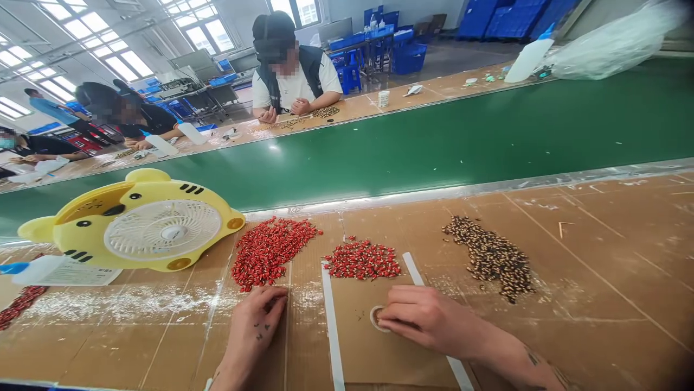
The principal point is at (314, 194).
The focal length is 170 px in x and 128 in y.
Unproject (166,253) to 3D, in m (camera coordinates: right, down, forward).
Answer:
(-0.325, 0.171, 0.373)

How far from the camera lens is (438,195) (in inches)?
16.99

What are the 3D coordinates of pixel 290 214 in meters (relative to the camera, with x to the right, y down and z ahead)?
(-0.067, 0.075, 0.488)

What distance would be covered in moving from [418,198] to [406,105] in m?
0.706

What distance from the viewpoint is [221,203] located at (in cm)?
40.7

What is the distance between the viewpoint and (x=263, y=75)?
953 millimetres

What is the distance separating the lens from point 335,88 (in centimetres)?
104.4

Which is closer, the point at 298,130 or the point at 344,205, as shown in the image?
the point at 344,205

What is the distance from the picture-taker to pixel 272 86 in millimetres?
1010

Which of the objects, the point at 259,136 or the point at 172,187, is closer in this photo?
the point at 172,187

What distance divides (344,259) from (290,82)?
1264mm

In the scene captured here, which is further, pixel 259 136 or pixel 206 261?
pixel 259 136

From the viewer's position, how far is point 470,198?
0.403 meters

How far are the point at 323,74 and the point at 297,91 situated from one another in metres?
0.190

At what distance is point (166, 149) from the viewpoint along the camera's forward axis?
102.6 cm

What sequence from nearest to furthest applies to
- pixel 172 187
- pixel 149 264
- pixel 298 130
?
pixel 172 187, pixel 149 264, pixel 298 130

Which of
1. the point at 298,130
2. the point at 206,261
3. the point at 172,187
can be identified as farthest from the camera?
the point at 298,130

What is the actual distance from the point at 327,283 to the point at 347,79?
3828 millimetres

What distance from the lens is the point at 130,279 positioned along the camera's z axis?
1.517 feet

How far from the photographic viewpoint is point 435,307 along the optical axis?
8.00 inches

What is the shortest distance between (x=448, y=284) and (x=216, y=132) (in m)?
1.473

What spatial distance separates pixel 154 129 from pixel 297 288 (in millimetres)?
1875

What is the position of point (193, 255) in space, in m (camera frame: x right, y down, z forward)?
(-0.305, 0.206, 0.428)
